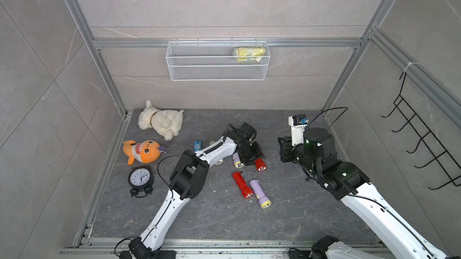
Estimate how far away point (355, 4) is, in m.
0.832
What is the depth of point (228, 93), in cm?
119.1
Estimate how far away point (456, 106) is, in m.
0.577
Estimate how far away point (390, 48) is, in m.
0.782
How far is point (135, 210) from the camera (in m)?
0.874
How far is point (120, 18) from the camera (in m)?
0.875
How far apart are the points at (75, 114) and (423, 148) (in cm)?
127.5
